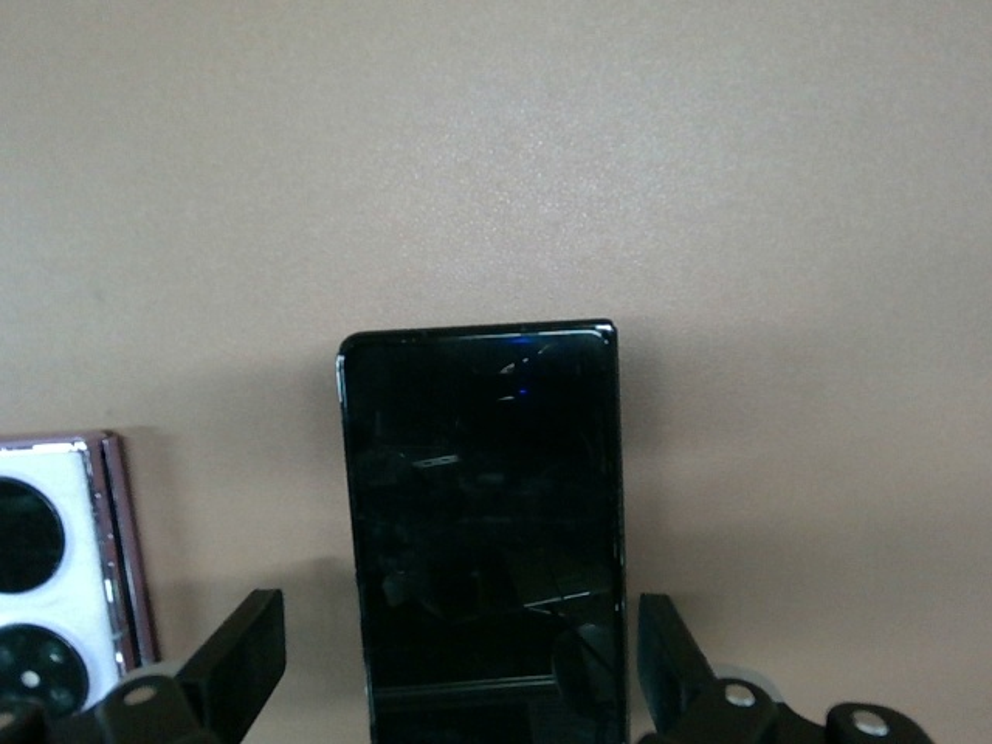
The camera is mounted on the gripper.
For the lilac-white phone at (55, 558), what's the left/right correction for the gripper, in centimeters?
10.7 cm left
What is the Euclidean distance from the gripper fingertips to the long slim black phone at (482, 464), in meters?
around 0.043 m
